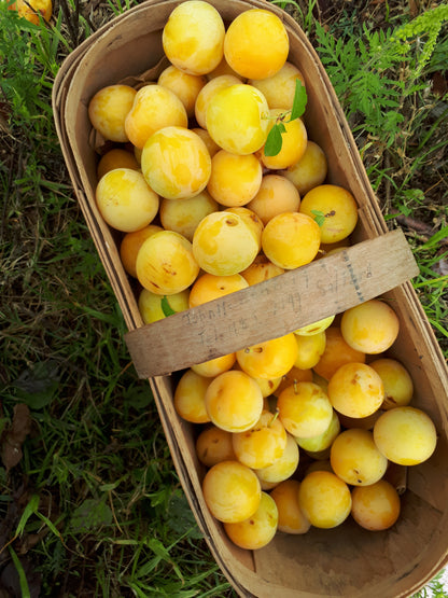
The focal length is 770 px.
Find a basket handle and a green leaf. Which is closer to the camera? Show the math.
Basket handle: at (274, 306), depth ≈ 46.1 cm
Green leaf: at (39, 384), depth ≈ 64.2 cm
Compare the depths: 46.1 < 64.2
Closer to the camera: basket handle
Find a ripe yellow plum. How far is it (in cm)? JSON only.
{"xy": [176, 163], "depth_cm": 49.6}
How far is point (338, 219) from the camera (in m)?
0.538
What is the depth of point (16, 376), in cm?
65.0
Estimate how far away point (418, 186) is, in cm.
68.8
